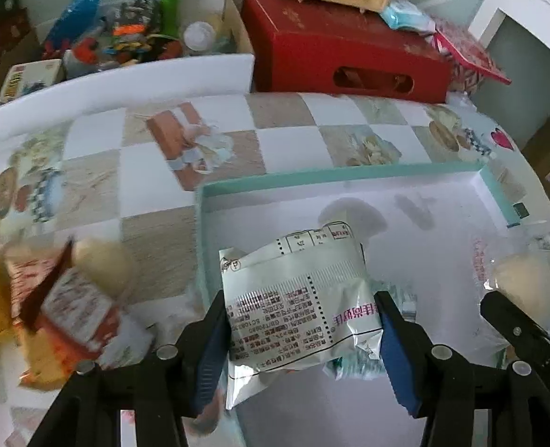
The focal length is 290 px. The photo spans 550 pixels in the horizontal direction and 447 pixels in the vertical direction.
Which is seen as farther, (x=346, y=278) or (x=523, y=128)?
(x=523, y=128)

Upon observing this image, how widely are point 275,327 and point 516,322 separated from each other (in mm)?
133

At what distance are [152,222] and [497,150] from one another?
435mm

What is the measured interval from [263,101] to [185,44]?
0.152m

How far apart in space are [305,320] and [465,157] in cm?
31.9

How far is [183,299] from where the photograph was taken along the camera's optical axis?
17.8cm

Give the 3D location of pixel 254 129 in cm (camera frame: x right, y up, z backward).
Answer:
(-1.9, 8.4, -25.2)

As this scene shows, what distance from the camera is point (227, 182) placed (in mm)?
190

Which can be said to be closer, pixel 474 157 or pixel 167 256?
pixel 167 256

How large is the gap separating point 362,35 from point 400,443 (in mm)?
480

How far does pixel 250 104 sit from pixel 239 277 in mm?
214

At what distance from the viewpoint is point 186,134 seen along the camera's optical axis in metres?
0.237

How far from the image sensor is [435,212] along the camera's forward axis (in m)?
0.238

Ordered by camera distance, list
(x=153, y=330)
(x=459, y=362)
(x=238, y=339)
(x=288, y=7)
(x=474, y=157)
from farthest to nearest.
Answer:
(x=288, y=7)
(x=474, y=157)
(x=153, y=330)
(x=238, y=339)
(x=459, y=362)

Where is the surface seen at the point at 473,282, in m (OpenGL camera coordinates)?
(0.172, -0.052, -0.206)

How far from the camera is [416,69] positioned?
0.376m

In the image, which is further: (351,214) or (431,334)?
(351,214)

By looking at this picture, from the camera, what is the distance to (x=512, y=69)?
0.677 meters

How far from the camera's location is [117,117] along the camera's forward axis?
0.235 meters

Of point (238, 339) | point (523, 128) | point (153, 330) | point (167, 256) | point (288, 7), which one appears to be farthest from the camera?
point (523, 128)

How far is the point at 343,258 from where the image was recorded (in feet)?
0.343

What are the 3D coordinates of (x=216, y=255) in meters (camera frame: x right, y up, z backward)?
(-0.039, -0.021, -0.191)

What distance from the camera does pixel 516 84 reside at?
744 millimetres
